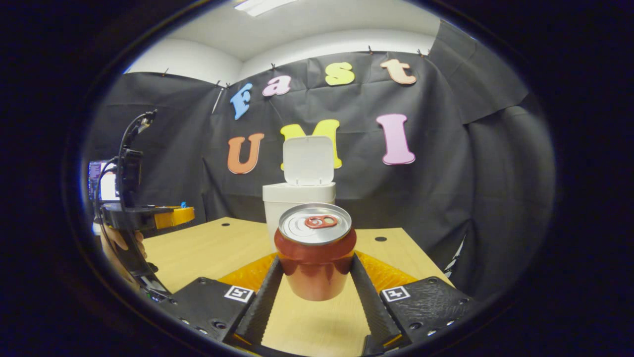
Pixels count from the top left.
### Kindly provide the distance between the point at x=294, y=198 and the point at x=440, y=164.
[a] 0.384 m
[b] 0.726 m
[b] 0.726 m

### Find which of the point at x=288, y=166 and the point at x=282, y=171 lies farther from the camera.
[a] the point at x=282, y=171
[b] the point at x=288, y=166
[a] the point at x=282, y=171

### Estimate how far the point at x=427, y=83 lies from the point at x=288, y=166 in the physical scene.
[a] 0.462 m
[b] 2.036 m
[c] 0.970 m
[c] 0.970 m

